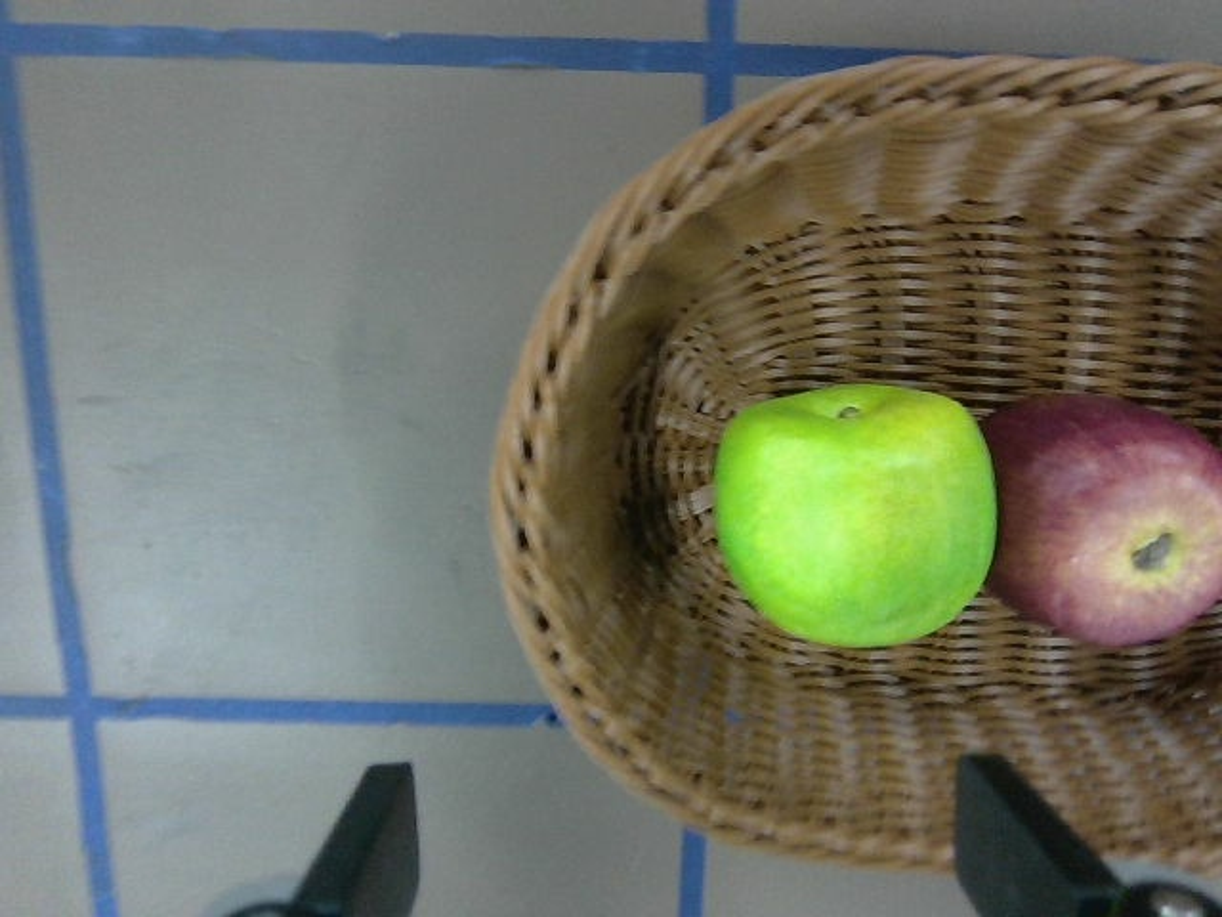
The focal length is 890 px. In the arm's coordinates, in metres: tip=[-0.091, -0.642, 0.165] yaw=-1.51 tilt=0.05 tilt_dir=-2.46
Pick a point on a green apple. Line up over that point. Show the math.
Green apple: at (854, 511)
Where the gripper would land: (639, 566)
Offset right in the image ≈ 0.054 m
Offset up in the image ≈ 0.032 m
Image right, in the arm's axes = (cos(yaw), sin(yaw)) = (cos(-1.51), sin(-1.51)) = (0.061, -0.998)
Image up, in the arm's axes = (-sin(yaw), cos(yaw)) = (0.998, 0.061)
Move = offset right * image right + offset up * image up = 0.054 * (0.061, -0.998) + 0.032 * (0.998, 0.061) = (0.035, -0.052) m
New position = tip + move = (-0.091, -0.642) + (0.035, -0.052) = (-0.056, -0.694) m
Length of the move = sqrt(0.035^2 + (-0.052)^2) = 0.063 m
Lined up before the move (within 0.02 m)? 0.063 >= 0.02, so no
